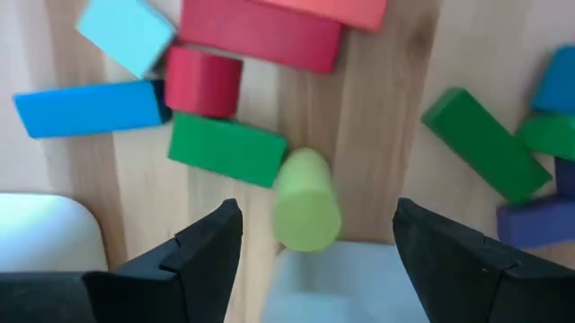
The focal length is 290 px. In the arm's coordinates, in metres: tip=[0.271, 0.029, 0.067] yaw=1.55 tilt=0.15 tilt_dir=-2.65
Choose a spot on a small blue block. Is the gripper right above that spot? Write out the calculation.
Small blue block: pixel (76, 111)
Spot straight below the gripper: (316, 208)
Offset right in the picture ~ -0.126 m
Offset up in the picture ~ 0.037 m
Picture right, in the arm's axes = (cos(yaw), sin(yaw)) = (cos(1.55), sin(1.55)) = (0.021, 1.000)
Picture up, in the arm's axes = (-sin(yaw), cos(yaw)) = (-1.000, 0.021)
Move = offset right * picture right + offset up * picture up = -0.126 * (0.021, 1.000) + 0.037 * (-1.000, 0.021) = (-0.040, -0.125) m
New position = tip + move = (0.271, 0.029) + (-0.040, -0.125) = (0.231, -0.096) m
Distance to move = sqrt((-0.040)**2 + (-0.125)**2) = 0.131 m
Lined up (within 0.02 m)? 0.131 >= 0.02, so no
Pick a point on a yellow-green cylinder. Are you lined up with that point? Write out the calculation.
Yellow-green cylinder: pixel (306, 206)
Spot straight below the gripper: (316, 208)
Offset right in the picture ~ -0.004 m
Offset up in the picture ~ 0.000 m
Picture right, in the arm's axes = (cos(yaw), sin(yaw)) = (cos(1.55), sin(1.55)) = (0.021, 1.000)
Picture up, in the arm's axes = (-sin(yaw), cos(yaw)) = (-1.000, 0.021)
Move = offset right * picture right + offset up * picture up = -0.004 * (0.021, 1.000) + 0.000 * (-1.000, 0.021) = (0.000, -0.004) m
New position = tip + move = (0.271, 0.029) + (0.000, -0.004) = (0.271, 0.025) m
Distance to move = sqrt(0.000**2 + (-0.004)**2) = 0.004 m
Lined up (within 0.02 m)? 0.004 < 0.02, so yes
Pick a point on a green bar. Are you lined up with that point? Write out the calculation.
Green bar: pixel (458, 119)
Spot straight below the gripper: (316, 208)
Offset right in the picture ~ 0.072 m
Offset up in the picture ~ 0.032 m
Picture right, in the arm's axes = (cos(yaw), sin(yaw)) = (cos(1.55), sin(1.55)) = (0.021, 1.000)
Picture up, in the arm's axes = (-sin(yaw), cos(yaw)) = (-1.000, 0.021)
Move = offset right * picture right + offset up * picture up = 0.072 * (0.021, 1.000) + 0.032 * (-1.000, 0.021) = (-0.030, 0.073) m
New position = tip + move = (0.271, 0.029) + (-0.030, 0.073) = (0.241, 0.102) m
Distance to move = sqrt((-0.030)**2 + 0.073**2) = 0.079 m
Lined up (within 0.02 m)? 0.079 >= 0.02, so no
